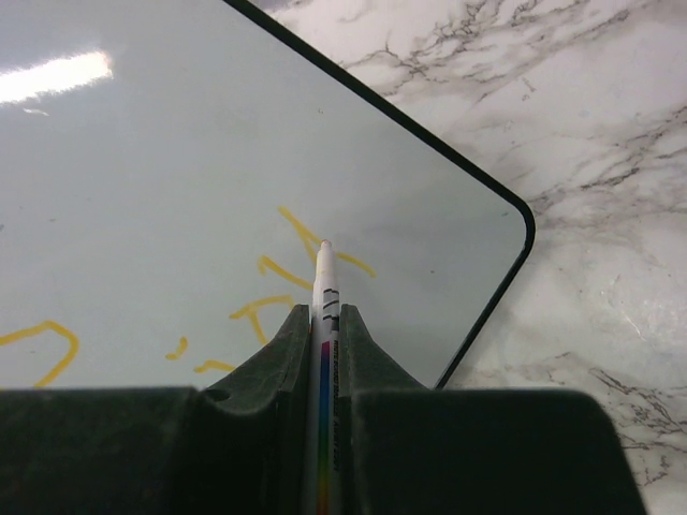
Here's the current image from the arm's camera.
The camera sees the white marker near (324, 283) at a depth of 0.156 m.
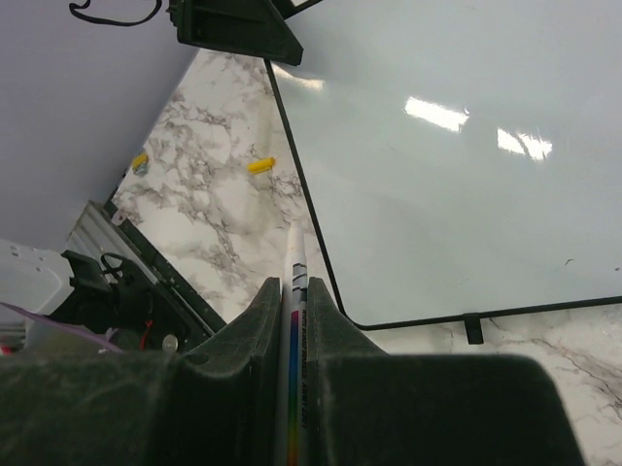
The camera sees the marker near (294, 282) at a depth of 0.137 m.
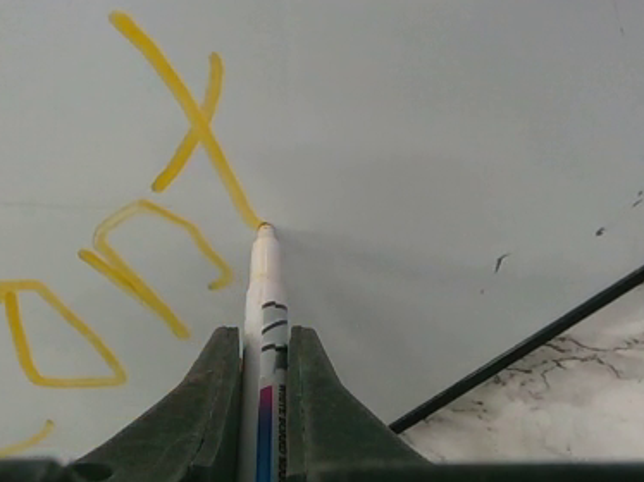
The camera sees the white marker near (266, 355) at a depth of 0.132 m.
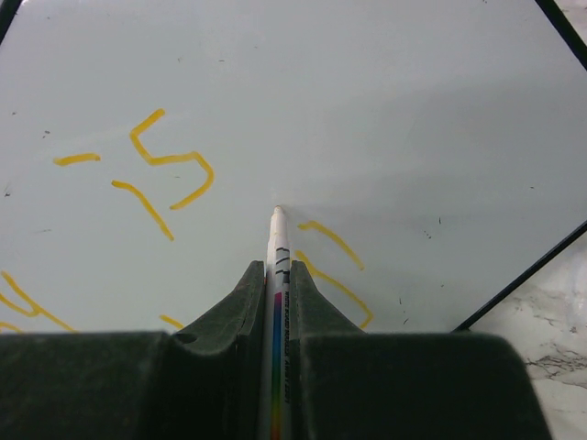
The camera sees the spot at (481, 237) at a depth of 0.205 m.
